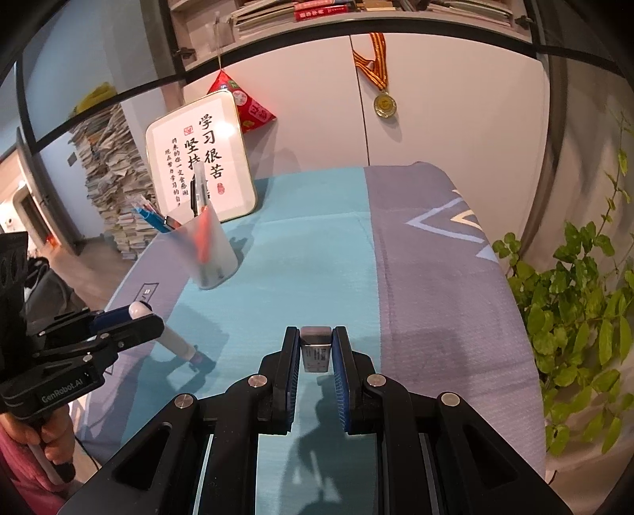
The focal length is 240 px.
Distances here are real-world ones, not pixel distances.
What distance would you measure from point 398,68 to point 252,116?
1.246 feet

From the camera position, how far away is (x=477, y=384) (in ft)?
0.486

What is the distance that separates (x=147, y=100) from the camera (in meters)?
0.485

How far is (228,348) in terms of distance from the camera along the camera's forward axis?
22.3 cm

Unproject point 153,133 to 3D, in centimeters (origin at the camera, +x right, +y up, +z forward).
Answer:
(-30.7, 26.0, 33.5)

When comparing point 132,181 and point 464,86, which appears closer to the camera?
point 464,86

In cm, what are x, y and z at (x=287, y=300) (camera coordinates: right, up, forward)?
(-2.8, -3.2, 25.4)

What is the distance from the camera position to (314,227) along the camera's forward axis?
1.103 ft

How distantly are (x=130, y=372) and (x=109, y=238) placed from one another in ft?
6.366

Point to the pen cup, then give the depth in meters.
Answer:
(204, 247), 0.257 meters

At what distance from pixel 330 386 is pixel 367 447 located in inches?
2.34

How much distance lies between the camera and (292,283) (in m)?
0.271

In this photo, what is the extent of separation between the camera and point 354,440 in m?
0.145

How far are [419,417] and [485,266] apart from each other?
0.772 feet

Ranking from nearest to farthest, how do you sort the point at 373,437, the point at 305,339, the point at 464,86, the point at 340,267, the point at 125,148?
the point at 305,339 < the point at 373,437 < the point at 340,267 < the point at 464,86 < the point at 125,148

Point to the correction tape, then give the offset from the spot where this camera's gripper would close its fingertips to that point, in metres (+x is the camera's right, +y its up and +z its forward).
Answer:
[316,350], offset (0.000, -0.006, -0.005)

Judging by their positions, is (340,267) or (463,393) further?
(340,267)

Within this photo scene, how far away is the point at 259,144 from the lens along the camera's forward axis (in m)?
0.630

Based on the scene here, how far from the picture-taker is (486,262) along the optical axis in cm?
23.3
